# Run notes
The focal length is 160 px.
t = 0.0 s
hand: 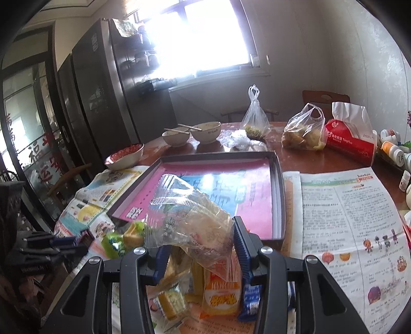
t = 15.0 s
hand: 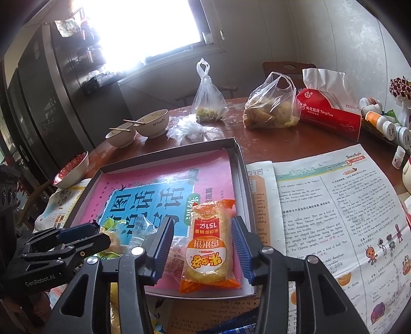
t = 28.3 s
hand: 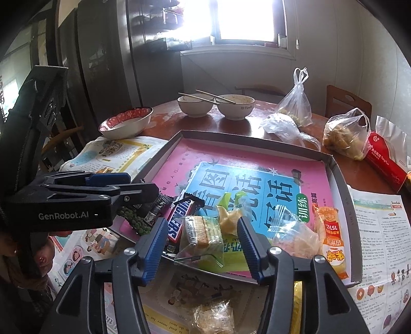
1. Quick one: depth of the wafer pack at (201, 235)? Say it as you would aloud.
Thirteen centimetres.
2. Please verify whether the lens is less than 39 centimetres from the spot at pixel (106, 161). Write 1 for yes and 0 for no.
1
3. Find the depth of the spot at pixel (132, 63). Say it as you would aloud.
Sixty-three centimetres.
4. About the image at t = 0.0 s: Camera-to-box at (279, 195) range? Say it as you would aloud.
Twenty-four centimetres.
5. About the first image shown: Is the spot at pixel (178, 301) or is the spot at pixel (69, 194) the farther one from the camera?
The spot at pixel (69, 194).
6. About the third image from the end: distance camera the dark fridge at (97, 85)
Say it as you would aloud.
Seventy-six centimetres.
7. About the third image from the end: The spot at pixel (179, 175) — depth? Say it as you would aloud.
Thirty-eight centimetres.
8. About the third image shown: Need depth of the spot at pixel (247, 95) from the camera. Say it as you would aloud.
One hundred ten centimetres.
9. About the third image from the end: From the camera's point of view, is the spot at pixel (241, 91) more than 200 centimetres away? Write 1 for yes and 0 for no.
0
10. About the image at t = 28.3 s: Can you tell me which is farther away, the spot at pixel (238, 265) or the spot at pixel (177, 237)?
The spot at pixel (177, 237).
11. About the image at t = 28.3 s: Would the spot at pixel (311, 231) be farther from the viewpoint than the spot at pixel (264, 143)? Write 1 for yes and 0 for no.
0
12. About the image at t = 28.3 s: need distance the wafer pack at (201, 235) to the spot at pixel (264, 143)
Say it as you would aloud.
Twenty-one centimetres.
